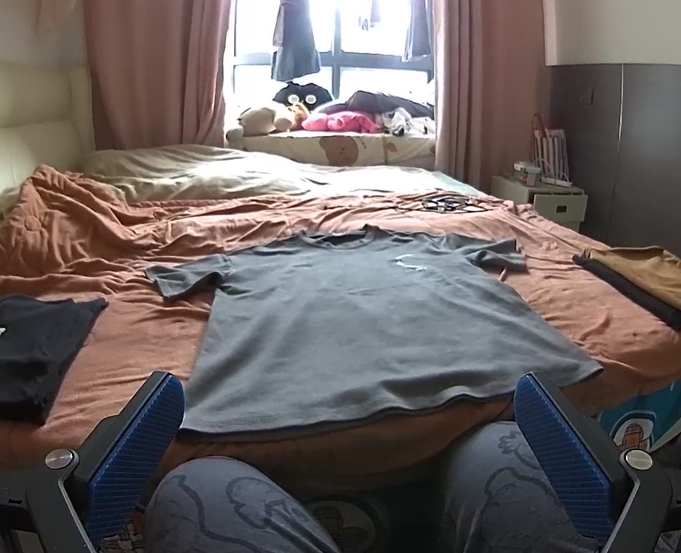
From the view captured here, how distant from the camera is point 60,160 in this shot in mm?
1320

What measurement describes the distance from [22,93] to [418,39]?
7.025ft

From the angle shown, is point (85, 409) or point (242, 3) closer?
point (85, 409)

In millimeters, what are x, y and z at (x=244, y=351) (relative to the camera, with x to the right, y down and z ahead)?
(-132, 104, 530)

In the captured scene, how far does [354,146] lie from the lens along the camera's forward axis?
79.37 inches

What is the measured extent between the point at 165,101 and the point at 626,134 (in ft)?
7.389

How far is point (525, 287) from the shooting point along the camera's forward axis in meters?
0.730

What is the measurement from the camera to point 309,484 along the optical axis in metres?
0.423

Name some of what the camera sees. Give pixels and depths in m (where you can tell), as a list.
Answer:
- folded black shirt (7,357)
- rust-brown blanket (97,248): 0.848 m
- grey T-shirt (376,319): 0.631 m

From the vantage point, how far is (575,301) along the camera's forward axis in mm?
668

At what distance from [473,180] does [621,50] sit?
44.15 inches

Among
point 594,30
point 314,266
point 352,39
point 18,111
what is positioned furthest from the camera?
point 352,39

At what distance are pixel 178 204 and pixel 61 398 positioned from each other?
3.055 feet

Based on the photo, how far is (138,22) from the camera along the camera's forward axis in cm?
144.7

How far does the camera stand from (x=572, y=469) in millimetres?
78

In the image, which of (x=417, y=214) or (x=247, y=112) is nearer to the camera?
(x=417, y=214)

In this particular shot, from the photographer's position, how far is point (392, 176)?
1.742 meters

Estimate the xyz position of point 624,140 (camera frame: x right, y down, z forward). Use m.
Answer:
(1.393, -0.650, 1.506)
